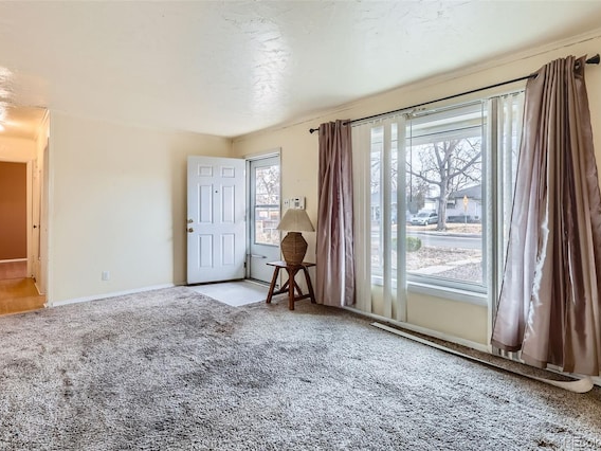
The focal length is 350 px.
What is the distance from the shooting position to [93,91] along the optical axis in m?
3.42

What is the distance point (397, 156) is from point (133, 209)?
354 centimetres

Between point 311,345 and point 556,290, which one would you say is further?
point 311,345

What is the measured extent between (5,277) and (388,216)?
6479mm

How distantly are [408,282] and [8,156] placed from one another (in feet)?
20.5

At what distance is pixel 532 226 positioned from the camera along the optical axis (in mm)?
2446

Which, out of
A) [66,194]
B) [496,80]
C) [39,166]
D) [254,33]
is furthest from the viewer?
[39,166]

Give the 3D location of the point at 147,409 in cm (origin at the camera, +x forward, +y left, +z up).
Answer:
(198, 88, -105)

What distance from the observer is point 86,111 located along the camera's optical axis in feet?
13.6

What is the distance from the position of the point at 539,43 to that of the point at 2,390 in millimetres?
4236

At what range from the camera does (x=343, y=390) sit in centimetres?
222

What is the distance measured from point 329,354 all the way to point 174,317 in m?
1.82

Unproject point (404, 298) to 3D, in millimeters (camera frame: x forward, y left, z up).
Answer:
(3423, -1011, -705)

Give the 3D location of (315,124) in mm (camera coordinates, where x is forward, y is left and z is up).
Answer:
(4349, -187, 1255)

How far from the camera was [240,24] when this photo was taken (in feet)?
7.21

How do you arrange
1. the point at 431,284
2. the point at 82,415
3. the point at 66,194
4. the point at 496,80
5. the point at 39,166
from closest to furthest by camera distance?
1. the point at 82,415
2. the point at 496,80
3. the point at 431,284
4. the point at 66,194
5. the point at 39,166

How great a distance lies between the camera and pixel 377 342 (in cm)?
304

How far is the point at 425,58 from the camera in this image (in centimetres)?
273

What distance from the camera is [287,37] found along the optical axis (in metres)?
2.36

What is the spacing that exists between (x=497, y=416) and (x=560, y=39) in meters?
2.46

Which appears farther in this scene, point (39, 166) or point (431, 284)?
point (39, 166)

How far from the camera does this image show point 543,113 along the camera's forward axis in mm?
2404
